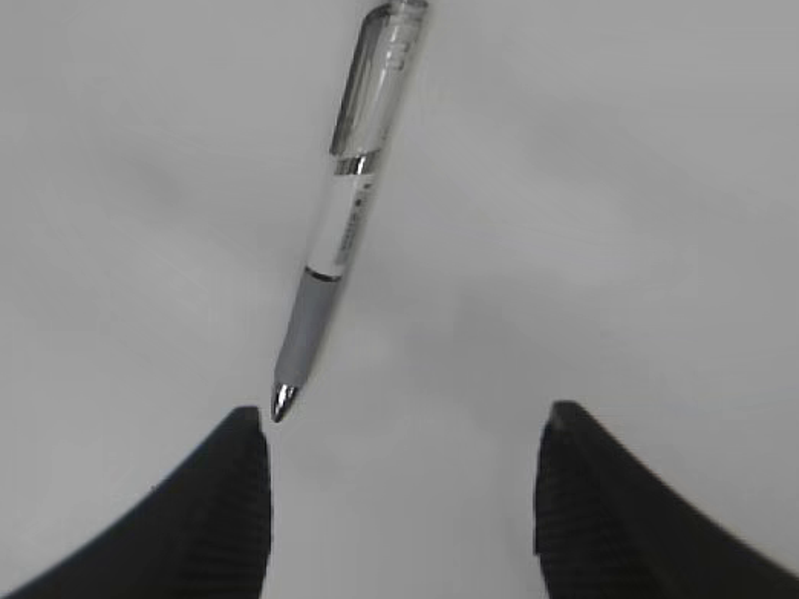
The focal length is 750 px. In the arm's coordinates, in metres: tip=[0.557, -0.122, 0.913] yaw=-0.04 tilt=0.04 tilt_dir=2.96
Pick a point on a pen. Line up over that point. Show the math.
Pen: pixel (392, 28)
Spot straight below the gripper: (408, 189)
Offset right in the picture ≈ -0.005 m
Offset up in the picture ≈ 0.048 m
Picture right, in the arm's axes = (cos(yaw), sin(yaw)) = (cos(-0.04), sin(-0.04)) = (0.999, -0.040)
Picture up, in the arm's axes = (-sin(yaw), cos(yaw)) = (0.040, 0.999)
Move = offset right × picture right + offset up × picture up = -0.005 × (0.999, -0.040) + 0.048 × (0.040, 0.999) = (-0.003, 0.048) m
Goal = tip + move = (0.557, -0.122) + (-0.003, 0.048) = (0.554, -0.074) m
Length of the move = √((-0.003)² + 0.048²) = 0.048 m
Lined up before the move (within 0.02 m)? 0.048 ≥ 0.02, so no
